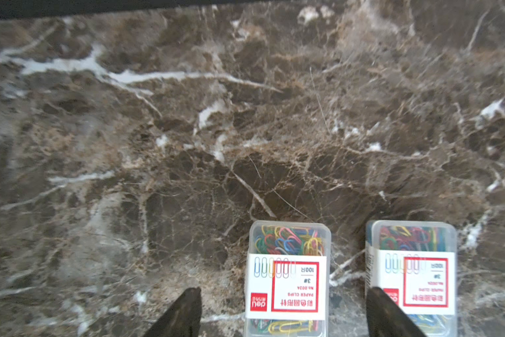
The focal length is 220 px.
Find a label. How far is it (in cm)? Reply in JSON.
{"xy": [286, 280], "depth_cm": 13.4}
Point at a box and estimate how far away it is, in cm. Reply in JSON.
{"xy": [290, 247], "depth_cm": 13.6}
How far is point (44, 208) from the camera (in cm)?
15.9
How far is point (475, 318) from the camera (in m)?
0.159
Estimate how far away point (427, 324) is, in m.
0.136
